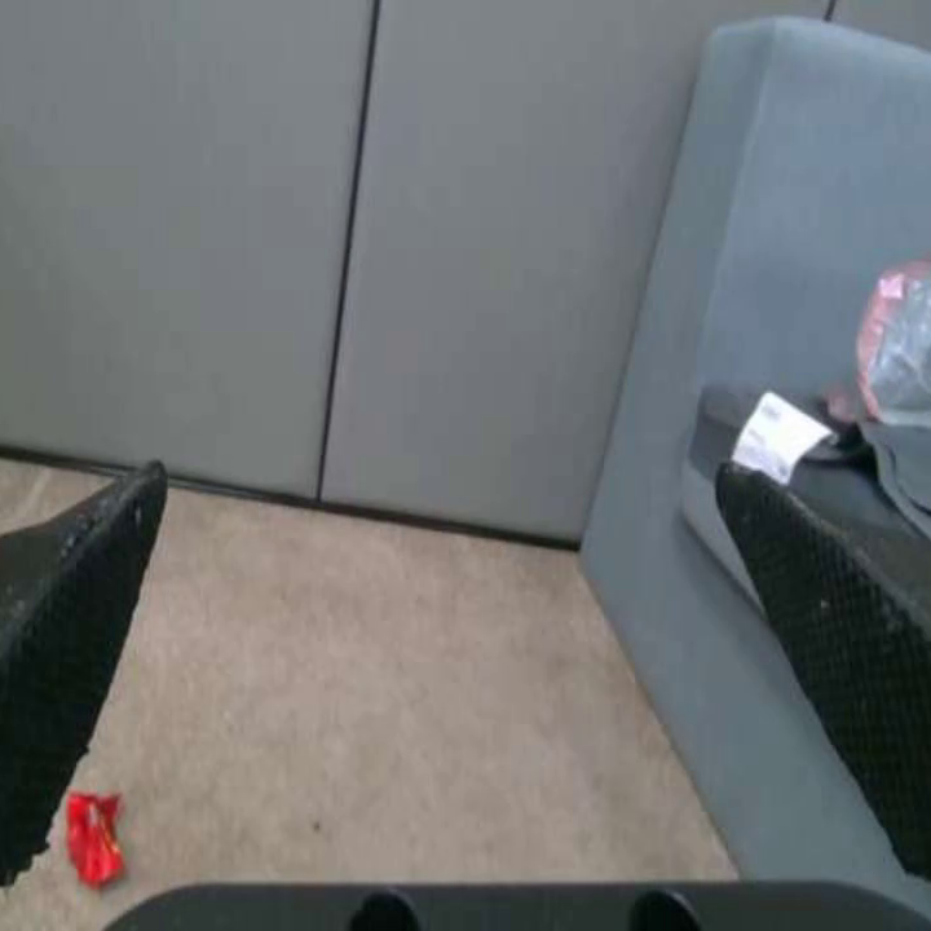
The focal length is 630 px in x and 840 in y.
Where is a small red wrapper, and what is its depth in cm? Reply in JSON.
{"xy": [96, 855], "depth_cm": 47.9}
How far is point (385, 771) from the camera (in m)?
0.616
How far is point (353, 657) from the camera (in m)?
0.740
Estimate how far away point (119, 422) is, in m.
0.915
